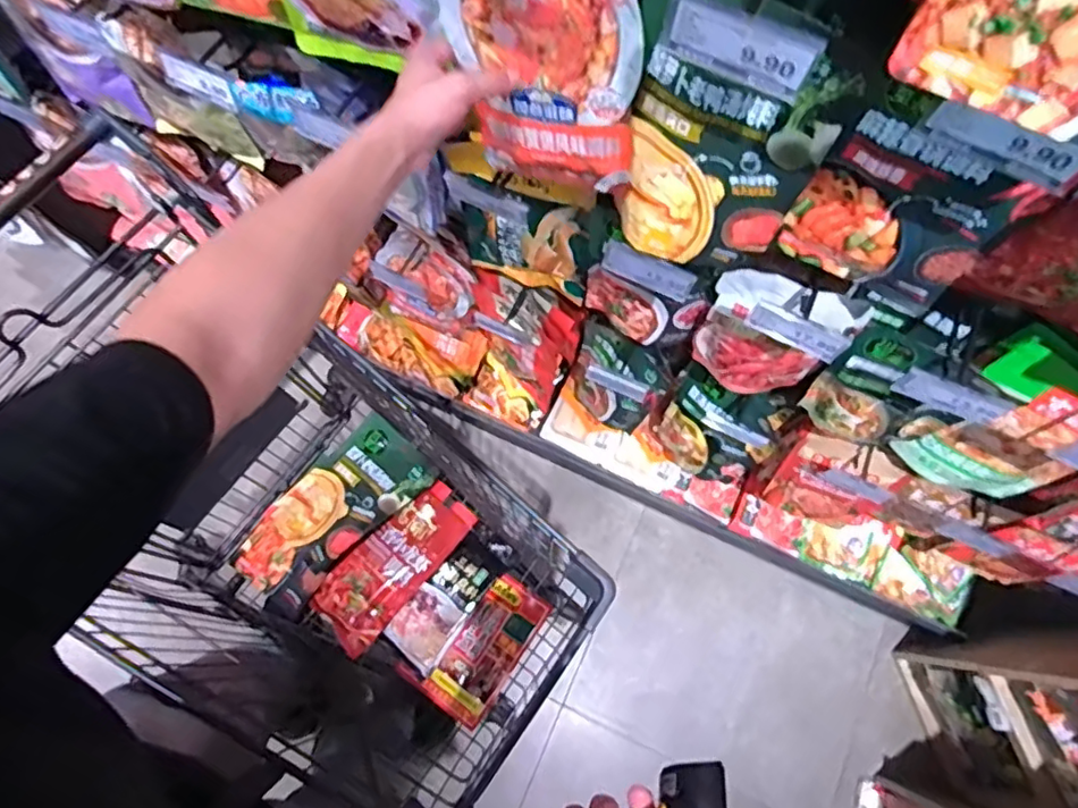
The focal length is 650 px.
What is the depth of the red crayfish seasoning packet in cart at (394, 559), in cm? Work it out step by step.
Opposite edges: (463, 502), (334, 632)
Physical size ≈ 29.3 cm
Size in pixels = √((463 - 334)² + (632 - 502)²) = 183 px
Depth = focal length × physical size / size in pixels = 650 × 29.3 / 183 = 104.1 cm
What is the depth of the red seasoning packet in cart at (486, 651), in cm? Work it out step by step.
Opposite edges: (529, 590), (444, 712)
Physical size ≈ 22.6 cm
Size in pixels = √((529 - 444)² + (712 - 590)²) = 149 px
Depth = focal length × physical size / size in pixels = 650 × 22.6 / 149 = 98.6 cm
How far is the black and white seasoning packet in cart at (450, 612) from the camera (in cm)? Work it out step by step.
Opposite edges: (502, 545), (413, 667)
Physical size ≈ 23.6 cm
Size in pixels = √((502 - 413)² + (667 - 545)²) = 151 px
Depth = focal length × physical size / size in pixels = 650 × 23.6 / 151 = 101.6 cm
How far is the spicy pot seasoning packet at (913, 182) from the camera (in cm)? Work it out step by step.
Opposite edges: (807, 83), (1006, 233)
Physical size ≈ 21.4 cm
Size in pixels = √((1006 - 807)² + (233 - 83)²) = 249 px
Depth = focal length × physical size / size in pixels = 650 × 21.4 / 249 = 55.9 cm
